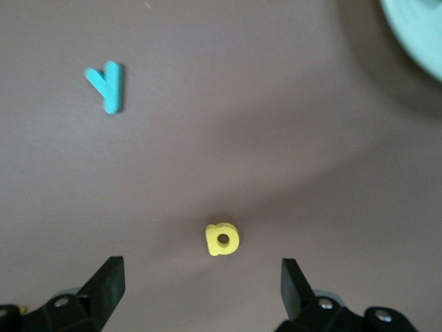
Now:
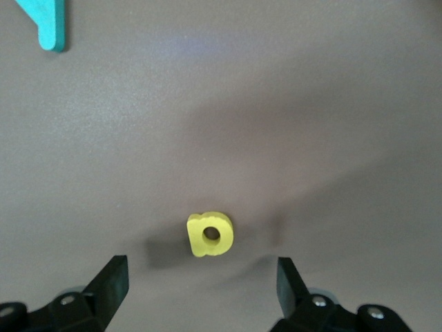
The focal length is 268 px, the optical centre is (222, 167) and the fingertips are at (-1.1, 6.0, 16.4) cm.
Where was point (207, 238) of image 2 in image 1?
[220, 242]
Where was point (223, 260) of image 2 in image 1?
[231, 257]
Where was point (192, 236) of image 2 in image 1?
[209, 241]
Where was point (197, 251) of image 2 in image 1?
[212, 252]
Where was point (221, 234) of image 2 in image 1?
[230, 238]
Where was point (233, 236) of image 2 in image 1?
[239, 240]
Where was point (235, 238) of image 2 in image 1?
[240, 241]
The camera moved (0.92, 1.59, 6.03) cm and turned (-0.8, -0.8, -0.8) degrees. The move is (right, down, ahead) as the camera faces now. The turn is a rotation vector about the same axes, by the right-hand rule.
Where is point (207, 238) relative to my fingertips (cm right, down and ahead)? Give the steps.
Same point in image 1: (220, 242)
Lens distortion: small
Without the rotation = (220, 242) rotated by (0.8, 0.8, 0.8) degrees = (223, 238)
Shift in x = 223 − 207 = 16 px
Pixels from centre = 223 − 222 = 1 px
Depth = (focal length × move right − pixels from centre × move ahead) / shift = (268 × 0.92 − 1 × 6.03) / 16 = (246.56 − 6.03) / 16 = 240.53 / 16 = 15.0 cm
Right of the camera = (x − centre x) × depth / focal length = (207 − 222) × 15.0 / 268 = -0.8 cm
Down from the camera = (y − centre y) × depth / focal length = (238 − 167) × 15.0 / 268 = 4.0 cm
From the fingertips = (right, down, depth) − fingertips = (-0.8, 4.0, 15.0) − (-1.1, 6.0, 16.4) = (0.3, -2.0, -1.4) cm
If I closed now, would that point be between the fingertips? no
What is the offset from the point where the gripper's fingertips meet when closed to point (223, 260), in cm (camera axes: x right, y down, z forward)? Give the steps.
Same point in image 1: (231, 257)
Lens distortion: small, but the point shifts too little to triangulate reliably
Estimated depth ≈ 16.1 cm
Right of the camera = (x − centre x) × depth / focal length = (223 − 222) × 16.1 / 268 = 0.1 cm
Down from the camera = (y − centre y) × depth / focal length = (260 − 167) × 16.1 / 268 = 5.6 cm
From the fingertips = (right, down, depth) − fingertips = (0.1, 5.6, 16.1) − (-1.1, 6.0, 16.4) = (1.2, -0.4, -0.3) cm
If I closed now, would that point be between the fingertips? yes
